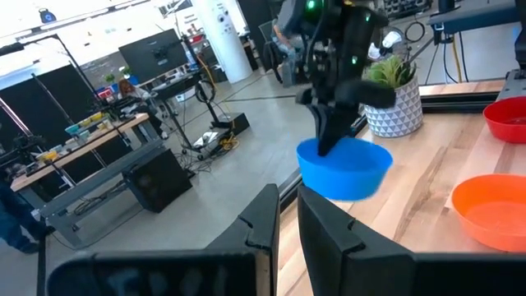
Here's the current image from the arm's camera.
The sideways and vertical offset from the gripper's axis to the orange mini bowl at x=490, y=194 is 13.1 inches to the right and 5.7 inches down.
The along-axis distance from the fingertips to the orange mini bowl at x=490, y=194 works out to 10.3 inches.
